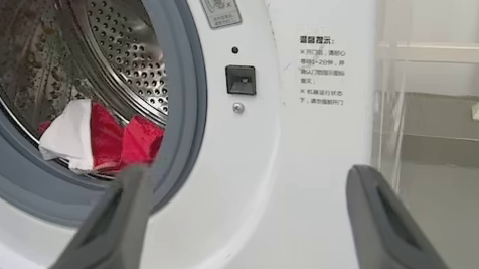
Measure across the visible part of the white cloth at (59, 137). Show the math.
Physical size ≈ 6.0 cm
Edges: (41, 138), (90, 136)
Apparent size = √((90 − 41)² + (138 − 136)²) = 49 px
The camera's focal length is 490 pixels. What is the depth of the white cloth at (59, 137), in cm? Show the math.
Depth = focal length × physical size / apparent size = 490 × 6.0 / 49 = 60.0 cm
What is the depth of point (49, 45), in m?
0.839
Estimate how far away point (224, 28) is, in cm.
36.7
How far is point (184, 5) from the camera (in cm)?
37.5
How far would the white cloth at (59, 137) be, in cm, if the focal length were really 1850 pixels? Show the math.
Depth = focal length × physical size / apparent size = 1850 × 6.0 / 49 = 226.5 cm
